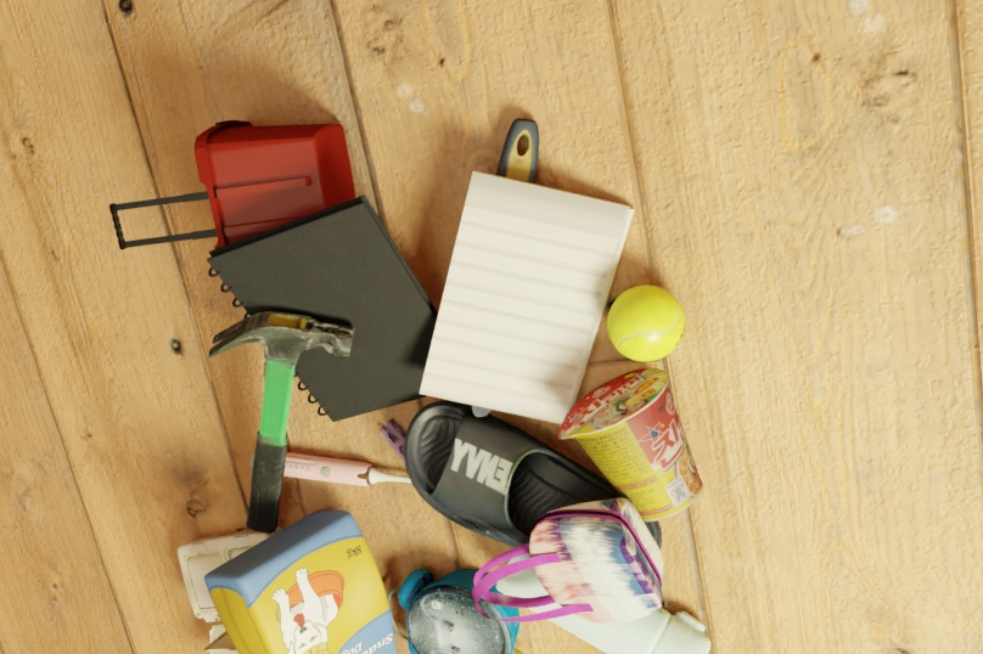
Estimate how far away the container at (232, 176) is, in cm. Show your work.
Endpoints: (112, 223), (345, 140)
True span ≈ 23.3 cm
Span in pixels = √((345 − 112)² + (223 − 140)²) = 247 px
Focal length ≈ 1120 px
Distance = focal length × true span ÷ span in pixels = 1120 × 23.3 ÷ 247 = 105.7 cm
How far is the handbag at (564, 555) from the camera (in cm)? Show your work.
Endpoints: (475, 574), (662, 574)
True span ≈ 16.9 cm
Span in pixels = 662 − 475 = 187 px
Distance = focal length × true span ÷ span in pixels = 1120 × 16.9 ÷ 187 = 101.2 cm
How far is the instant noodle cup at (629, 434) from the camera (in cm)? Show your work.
Endpoints: (584, 396), (692, 500)
True span ≈ 13.5 cm
Span in pixels = √((692 − 584)² + (500 − 396)²) = 150 px
Distance = focal length × true span ÷ span in pixels = 1120 × 13.5 ÷ 150 = 100.8 cm
